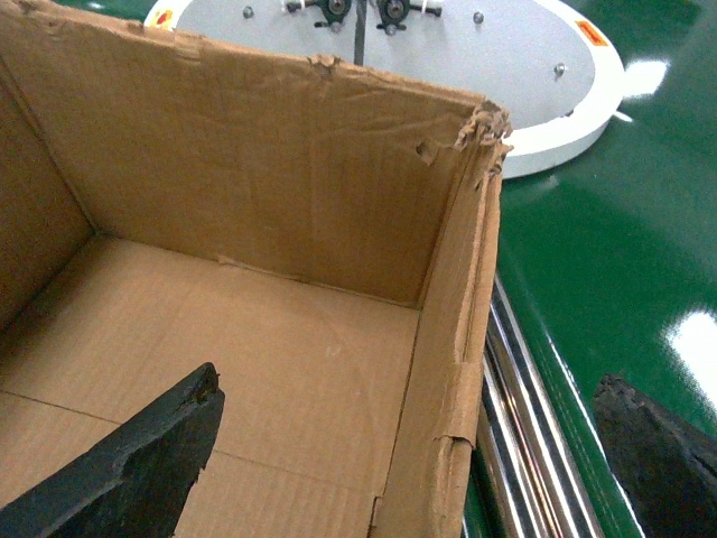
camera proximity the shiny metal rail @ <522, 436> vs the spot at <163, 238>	shiny metal rail @ <522, 436>
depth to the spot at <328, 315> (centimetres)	36.2
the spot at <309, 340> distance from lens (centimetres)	34.8
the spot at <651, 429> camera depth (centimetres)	8.2
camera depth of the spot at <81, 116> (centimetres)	29.2
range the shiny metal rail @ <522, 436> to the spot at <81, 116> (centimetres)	37.3
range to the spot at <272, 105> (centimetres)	25.2
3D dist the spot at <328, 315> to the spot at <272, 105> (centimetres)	17.0
